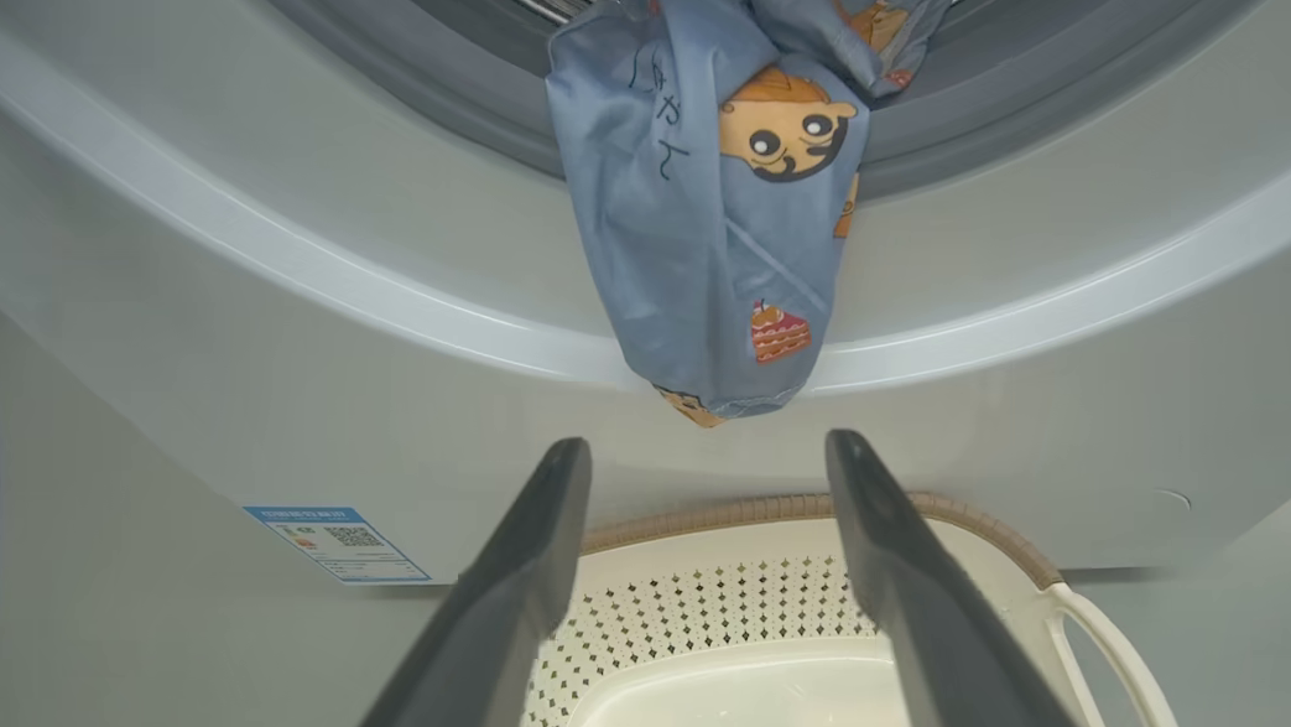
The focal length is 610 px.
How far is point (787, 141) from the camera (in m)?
0.181
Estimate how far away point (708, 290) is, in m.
0.189
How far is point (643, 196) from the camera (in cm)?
18.6
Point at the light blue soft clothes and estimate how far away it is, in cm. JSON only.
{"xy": [709, 242], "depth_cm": 18.2}
